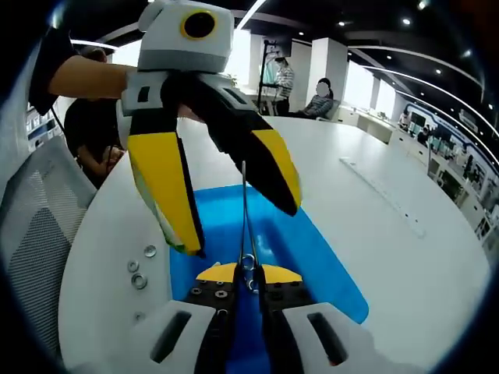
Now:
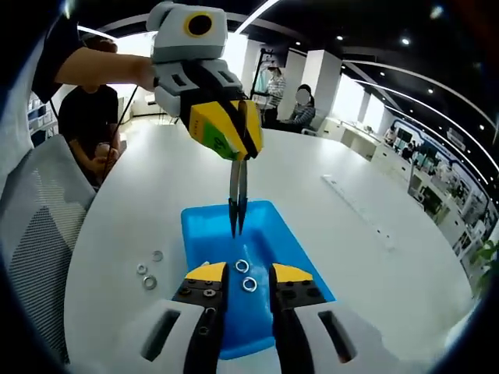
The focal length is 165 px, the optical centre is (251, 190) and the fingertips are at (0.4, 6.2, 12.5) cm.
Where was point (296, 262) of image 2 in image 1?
[315, 252]
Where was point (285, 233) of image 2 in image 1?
[303, 221]
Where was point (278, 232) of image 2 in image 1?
[295, 221]
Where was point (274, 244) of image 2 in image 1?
[289, 234]
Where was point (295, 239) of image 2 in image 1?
[314, 227]
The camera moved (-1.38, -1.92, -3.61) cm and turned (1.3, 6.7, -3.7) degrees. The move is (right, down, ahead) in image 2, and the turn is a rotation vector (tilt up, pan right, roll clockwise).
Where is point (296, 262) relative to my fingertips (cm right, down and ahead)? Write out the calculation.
Same point in image 1: (315, 252)
Lens distortion: small
With the camera's turn undone = (315, 252) rotated by (-1.3, -6.7, 3.7) degrees = (290, 257)
Disparity in x = 290 - 296 = -6 px, too small to triangulate
Estimated depth ≈ 17.2 cm
Right of the camera ≈ 5.2 cm
Down from the camera ≈ 8.2 cm
Offset = (right, down, depth) - fingertips = (5.2, 8.2, 17.2) - (0.4, 6.2, 12.5) = (4.8, 2.0, 4.7) cm
Between the fingers? no
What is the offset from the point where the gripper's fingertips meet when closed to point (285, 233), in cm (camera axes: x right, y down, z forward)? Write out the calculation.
Same point in image 1: (303, 221)
Lens distortion: small
With the camera's turn undone = (303, 221) rotated by (-1.3, -6.7, 3.7) degrees = (281, 227)
Disparity in y = 227 - 233 = -6 px, too small to triangulate
Estimated depth ≈ 19.4 cm
Right of the camera ≈ 4.2 cm
Down from the camera ≈ 5.2 cm
Offset = (right, down, depth) - fingertips = (4.2, 5.2, 19.4) - (0.4, 6.2, 12.5) = (3.8, -1.0, 6.9) cm
Between the fingers? no
